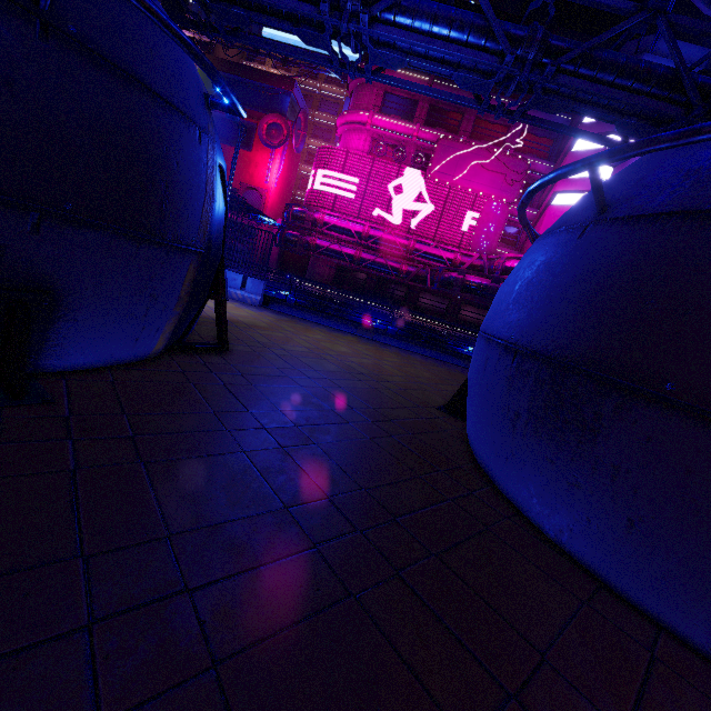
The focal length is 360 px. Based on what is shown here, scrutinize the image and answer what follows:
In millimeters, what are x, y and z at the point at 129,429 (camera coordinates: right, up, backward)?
(-2121, -693, -3336)

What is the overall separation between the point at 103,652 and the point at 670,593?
3724mm

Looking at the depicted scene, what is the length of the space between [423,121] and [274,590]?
148 ft

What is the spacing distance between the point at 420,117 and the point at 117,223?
4293cm

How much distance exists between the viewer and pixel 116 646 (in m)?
1.64

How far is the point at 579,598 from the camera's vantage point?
2867 millimetres

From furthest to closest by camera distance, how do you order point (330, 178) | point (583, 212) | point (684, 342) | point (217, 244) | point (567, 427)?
point (330, 178) → point (217, 244) → point (583, 212) → point (567, 427) → point (684, 342)

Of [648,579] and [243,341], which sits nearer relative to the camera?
[648,579]

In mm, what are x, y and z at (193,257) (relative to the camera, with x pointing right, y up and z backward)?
(-2201, 1339, -4840)

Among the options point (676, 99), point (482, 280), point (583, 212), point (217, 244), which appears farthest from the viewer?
point (482, 280)

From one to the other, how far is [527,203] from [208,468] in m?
5.38

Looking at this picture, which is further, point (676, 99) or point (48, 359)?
point (676, 99)

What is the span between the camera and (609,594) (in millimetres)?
3016

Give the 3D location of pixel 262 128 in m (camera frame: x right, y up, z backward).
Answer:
(-11.78, 28.86, -45.16)

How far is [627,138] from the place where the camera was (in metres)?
11.6

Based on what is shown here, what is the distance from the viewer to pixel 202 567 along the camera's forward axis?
2158mm

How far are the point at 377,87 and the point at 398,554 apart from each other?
45.8 m

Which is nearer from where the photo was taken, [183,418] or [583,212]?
[183,418]

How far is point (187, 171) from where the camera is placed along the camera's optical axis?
434cm

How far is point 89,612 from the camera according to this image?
174cm

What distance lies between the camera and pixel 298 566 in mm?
2373

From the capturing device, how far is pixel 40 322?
3.48m

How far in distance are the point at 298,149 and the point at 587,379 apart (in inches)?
2135
